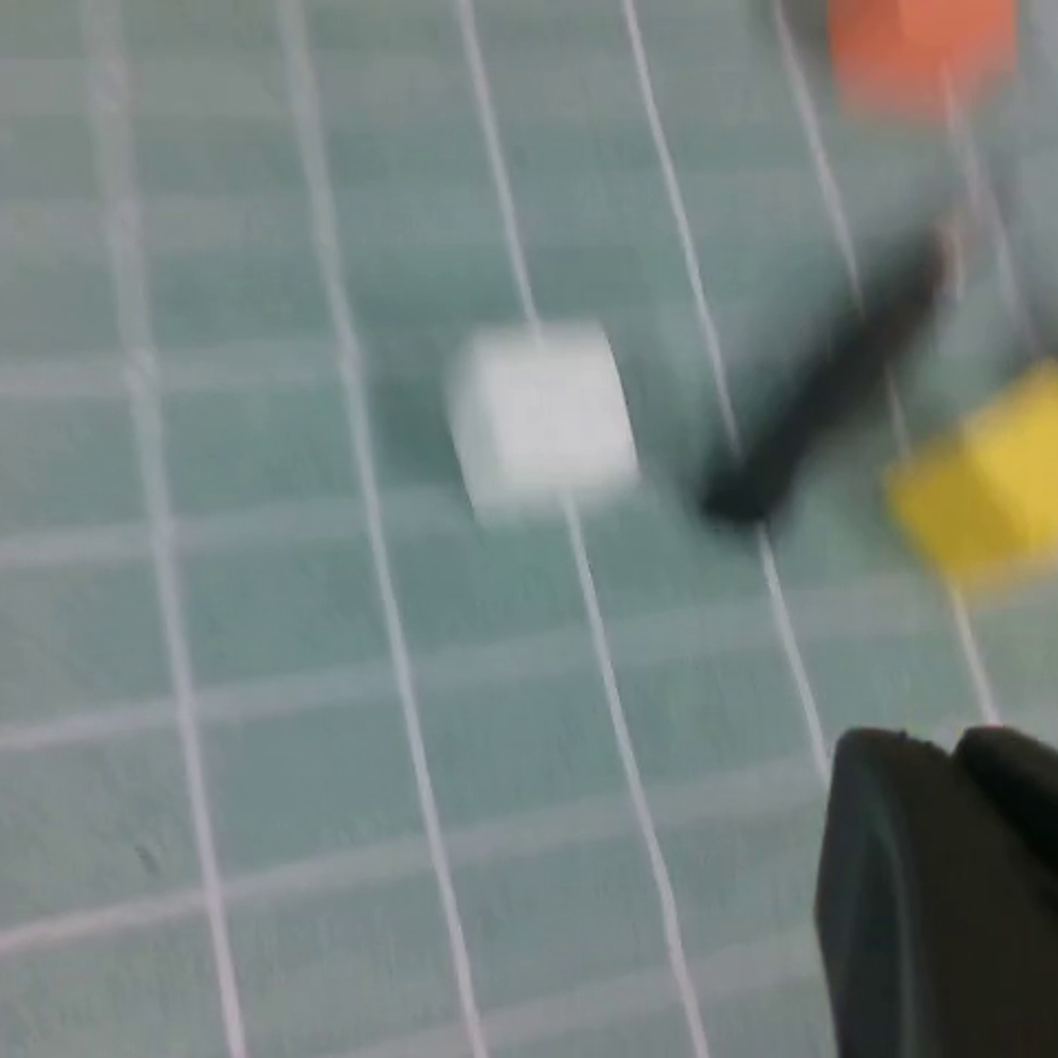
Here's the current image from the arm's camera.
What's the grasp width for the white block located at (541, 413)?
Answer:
4.2 centimeters.
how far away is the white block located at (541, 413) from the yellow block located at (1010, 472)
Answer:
11.5 centimeters.
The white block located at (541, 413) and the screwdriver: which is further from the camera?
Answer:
The screwdriver.
